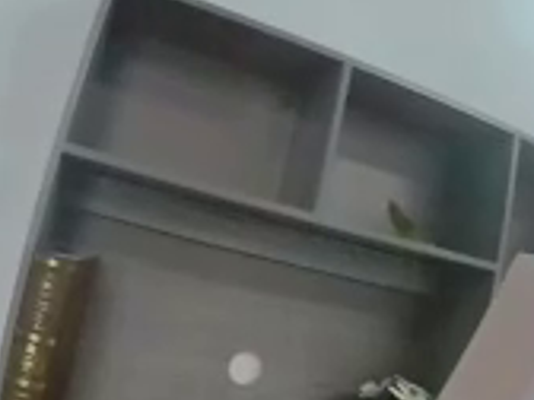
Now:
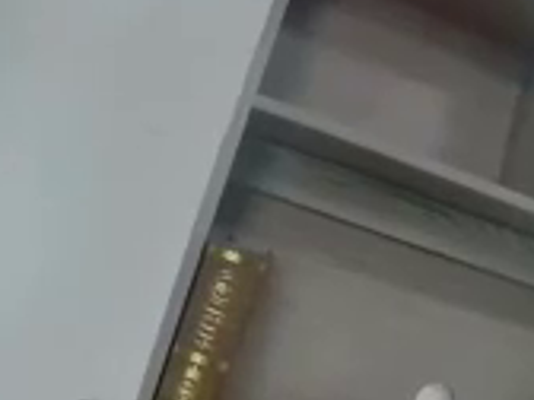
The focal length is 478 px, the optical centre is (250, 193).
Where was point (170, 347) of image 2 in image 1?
[13, 333]
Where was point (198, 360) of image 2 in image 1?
[34, 339]
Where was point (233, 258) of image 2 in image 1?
[53, 263]
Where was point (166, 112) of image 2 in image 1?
[9, 153]
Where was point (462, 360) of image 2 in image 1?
[265, 332]
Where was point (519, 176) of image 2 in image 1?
[291, 189]
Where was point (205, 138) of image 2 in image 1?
[40, 172]
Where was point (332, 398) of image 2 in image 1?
[159, 371]
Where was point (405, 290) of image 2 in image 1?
[208, 281]
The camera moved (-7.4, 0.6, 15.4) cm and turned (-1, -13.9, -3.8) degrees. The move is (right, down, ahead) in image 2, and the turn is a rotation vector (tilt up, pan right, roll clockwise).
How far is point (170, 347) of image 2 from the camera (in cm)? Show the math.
Match in image 1: (13, 333)
Lens distortion: too large to triangulate
Depth ~ 34.5 cm
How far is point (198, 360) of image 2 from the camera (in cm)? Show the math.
Match in image 1: (34, 339)
Lens distortion: too large to triangulate
Depth ~ 33.5 cm
